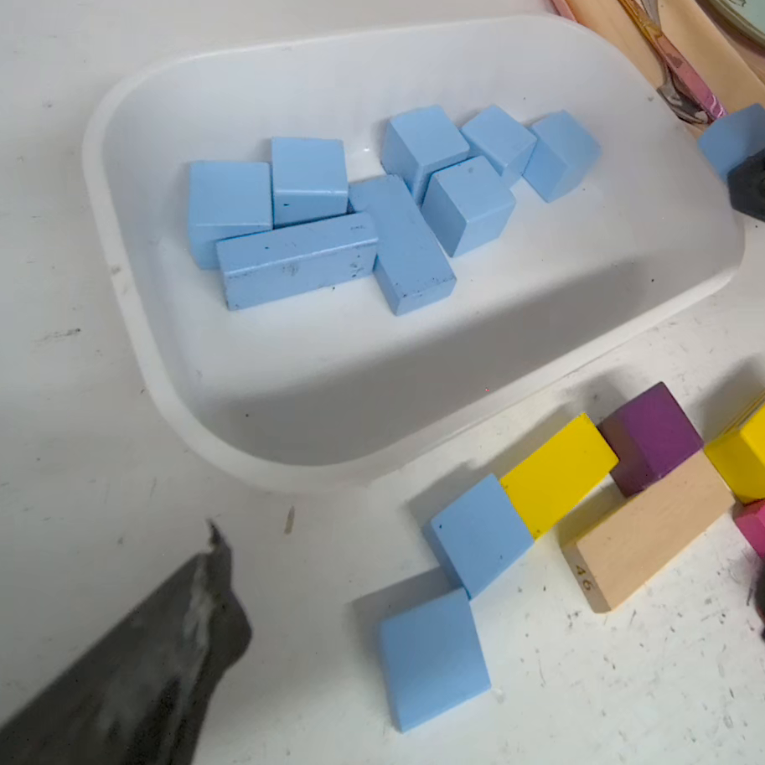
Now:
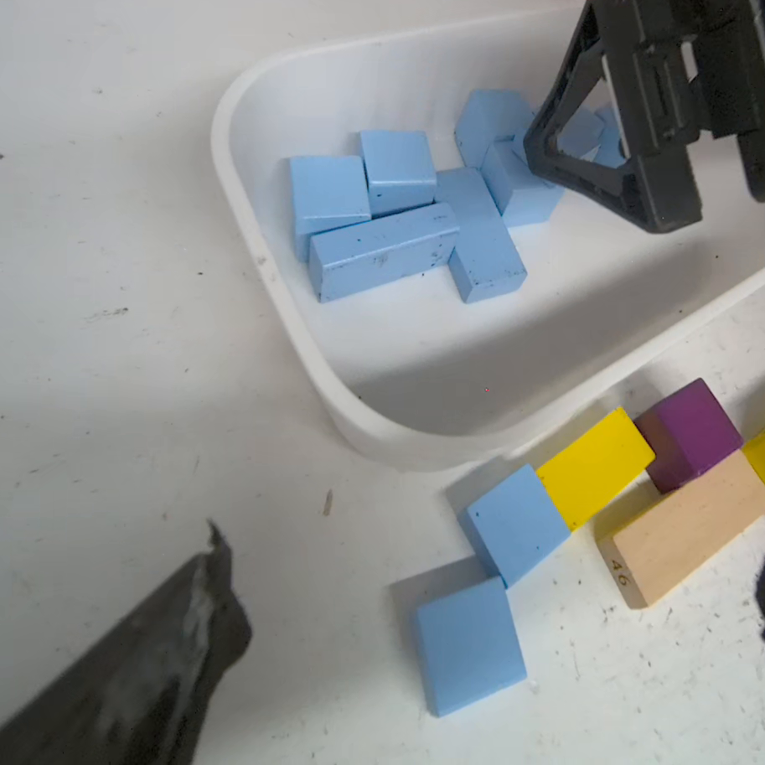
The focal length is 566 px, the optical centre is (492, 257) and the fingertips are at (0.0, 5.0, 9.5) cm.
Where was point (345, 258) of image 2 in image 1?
[249, 266]
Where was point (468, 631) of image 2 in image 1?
[432, 643]
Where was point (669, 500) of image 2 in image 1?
[631, 504]
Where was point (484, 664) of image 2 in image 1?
[448, 676]
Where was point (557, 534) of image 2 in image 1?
[521, 542]
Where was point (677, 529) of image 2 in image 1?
[640, 531]
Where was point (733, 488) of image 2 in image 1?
[695, 488]
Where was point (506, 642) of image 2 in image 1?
[470, 652]
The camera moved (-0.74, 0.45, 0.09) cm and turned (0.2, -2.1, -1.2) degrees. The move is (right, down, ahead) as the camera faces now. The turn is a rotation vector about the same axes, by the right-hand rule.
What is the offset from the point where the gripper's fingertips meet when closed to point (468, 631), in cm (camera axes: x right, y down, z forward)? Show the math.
Same point in image 1: (432, 643)
Lens distortion: small
With the camera's turn undone = (432, 643) rotated by (-0.2, 2.1, 1.2) degrees = (445, 643)
Disparity in x = 445 - 468 = -23 px
Pixels from centre = 445 - 492 = -47 px
Depth = (focal length * move right - pixels from centre * move ahead) / disparity = (566 * (-0.74) - (-47) * 0.09) / (-23) = (-418.84 - (-4.23)) / (-23) = -414.61 / (-23) = 18.0 cm
Right of the camera ~ -0.7 cm
Down from the camera ~ 11.2 cm
Offset = (right, down, depth) - fingertips = (-0.7, 11.2, 18.0) - (0.0, 5.0, 9.5) = (-0.7, 6.2, 8.5) cm
If I closed now, would that point be between the fingertips? no
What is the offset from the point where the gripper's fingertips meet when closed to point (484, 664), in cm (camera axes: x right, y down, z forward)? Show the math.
Same point in image 1: (448, 676)
Lens distortion: small
With the camera's turn undone = (448, 676) rotated by (-0.2, 2.1, 1.2) degrees = (460, 677)
Disparity in x = 460 - 484 = -24 px
Pixels from centre = 460 - 492 = -32 px
Depth = (focal length * move right - pixels from centre * move ahead) / disparity = (566 * (-0.74) - (-32) * 0.09) / (-24) = (-418.84 - (-2.88)) / (-24) = -415.96 / (-24) = 17.3 cm
Right of the camera ~ -0.2 cm
Down from the camera ~ 11.7 cm
Offset = (right, down, depth) - fingertips = (-0.2, 11.7, 17.3) - (0.0, 5.0, 9.5) = (-0.2, 6.7, 7.8) cm
If I closed now, would that point be between the fingertips? no
